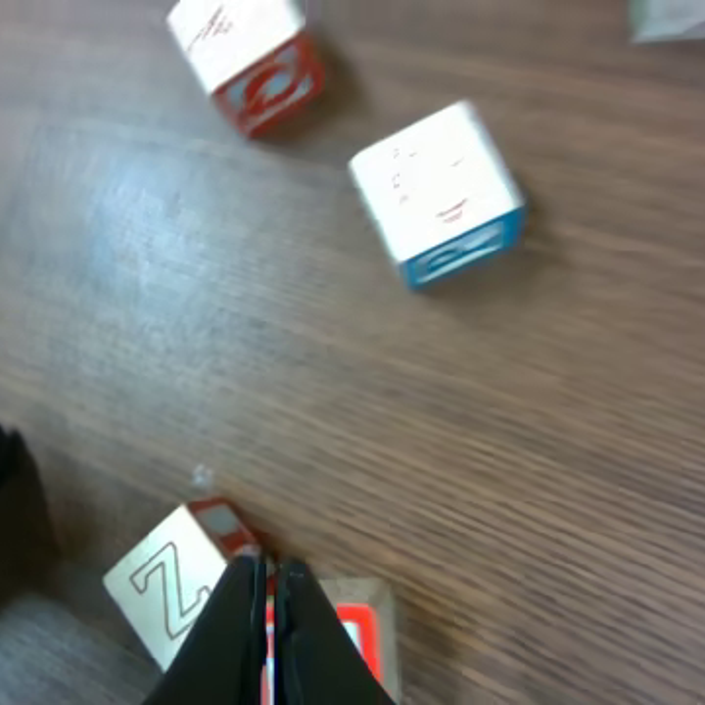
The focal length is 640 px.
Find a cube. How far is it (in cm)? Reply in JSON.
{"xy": [441, 196], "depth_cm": 14.6}
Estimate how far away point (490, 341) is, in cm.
16.8
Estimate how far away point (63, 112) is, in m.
0.219
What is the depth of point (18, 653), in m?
0.197
